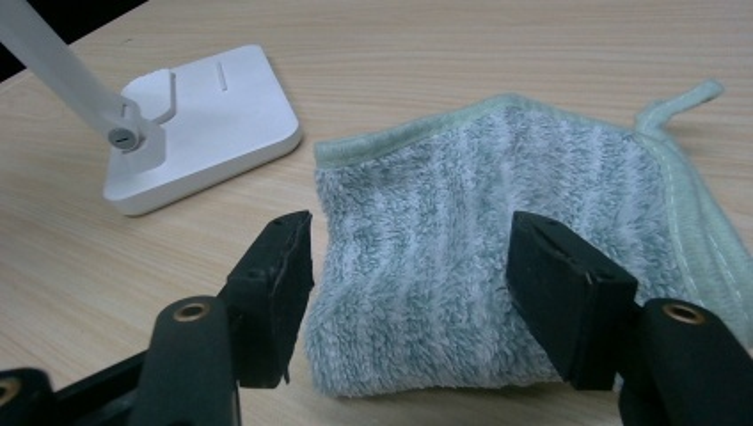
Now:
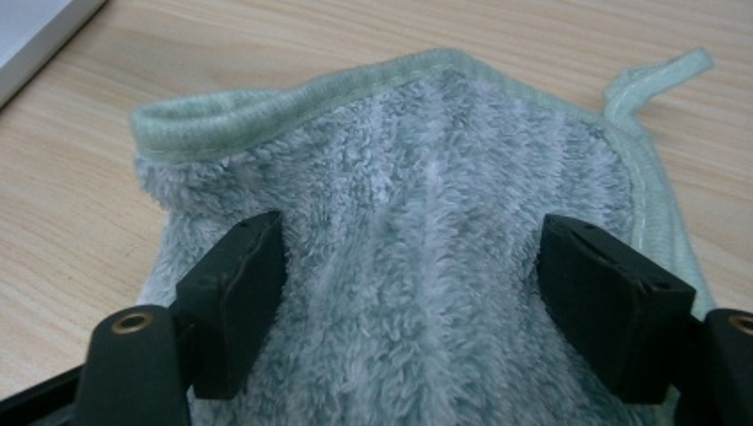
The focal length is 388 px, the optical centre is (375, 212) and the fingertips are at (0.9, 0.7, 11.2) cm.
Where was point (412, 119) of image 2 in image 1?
[487, 138]
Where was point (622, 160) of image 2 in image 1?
[649, 153]
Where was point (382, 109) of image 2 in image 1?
[466, 135]
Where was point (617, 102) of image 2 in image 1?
[645, 120]
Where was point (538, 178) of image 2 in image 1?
[583, 172]
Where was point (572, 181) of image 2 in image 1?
[610, 170]
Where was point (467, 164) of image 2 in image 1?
[528, 163]
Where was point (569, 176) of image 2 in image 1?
[607, 167]
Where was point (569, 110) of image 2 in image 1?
[605, 125]
